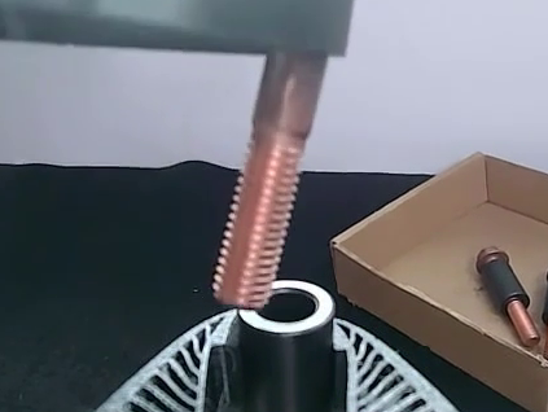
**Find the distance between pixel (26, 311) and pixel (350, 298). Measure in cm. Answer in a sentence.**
Pixel (26, 311) and pixel (350, 298) sit about 24.5 centimeters from each other.

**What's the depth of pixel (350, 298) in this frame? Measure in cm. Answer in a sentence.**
The range from the camera to pixel (350, 298) is 37.1 centimeters.

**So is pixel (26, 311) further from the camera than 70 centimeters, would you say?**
no

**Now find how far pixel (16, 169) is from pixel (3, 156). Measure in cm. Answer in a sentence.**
The actual distance between pixel (3, 156) and pixel (16, 169) is close to 1.9 centimeters.

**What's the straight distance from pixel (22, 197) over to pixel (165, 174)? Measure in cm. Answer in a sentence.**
distance from pixel (22, 197) to pixel (165, 174) is roughly 14.5 centimeters

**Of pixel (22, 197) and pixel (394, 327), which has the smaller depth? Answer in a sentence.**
Comparing pixel (22, 197) and pixel (394, 327), the smaller distance from the camera belongs to pixel (394, 327).

